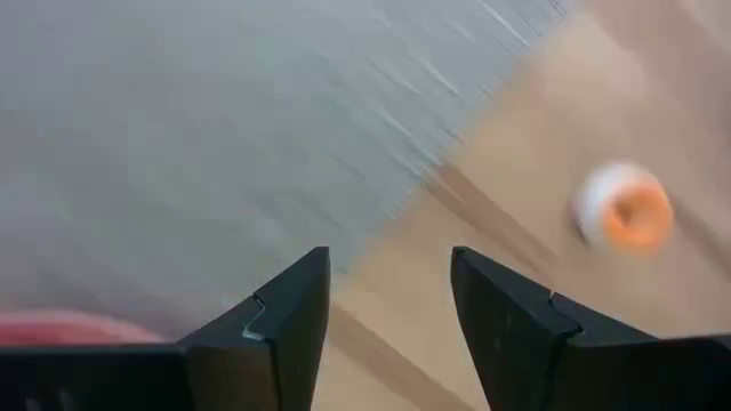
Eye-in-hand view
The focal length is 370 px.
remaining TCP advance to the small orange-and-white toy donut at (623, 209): 0.096m
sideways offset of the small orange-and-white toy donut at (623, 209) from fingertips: 0.135m to the right
